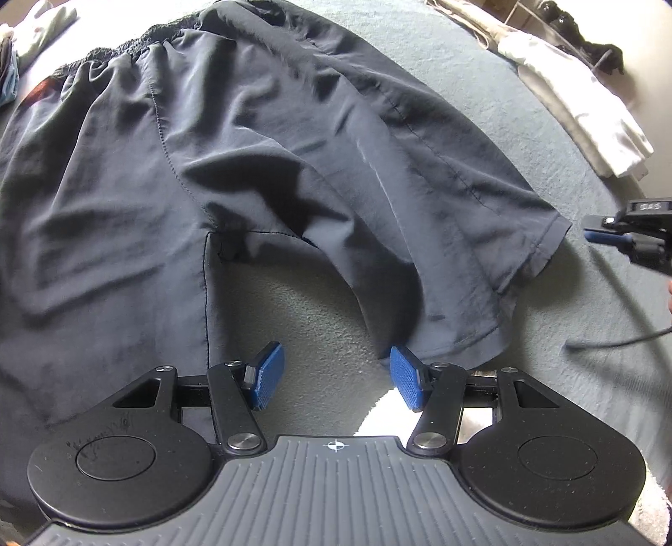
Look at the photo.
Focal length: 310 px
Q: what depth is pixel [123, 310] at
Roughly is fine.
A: Around 18 cm.
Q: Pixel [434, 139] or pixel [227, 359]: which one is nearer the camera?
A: Pixel [227, 359].
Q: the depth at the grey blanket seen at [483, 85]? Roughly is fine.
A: Around 32 cm.
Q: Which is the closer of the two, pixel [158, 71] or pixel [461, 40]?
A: Pixel [158, 71].
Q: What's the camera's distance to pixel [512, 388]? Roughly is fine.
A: Around 8 cm.
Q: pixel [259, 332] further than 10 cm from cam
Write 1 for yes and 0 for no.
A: 1
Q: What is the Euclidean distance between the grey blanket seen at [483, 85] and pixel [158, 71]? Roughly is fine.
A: Around 38 cm.
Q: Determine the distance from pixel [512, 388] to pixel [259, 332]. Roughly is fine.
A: Around 16 cm.
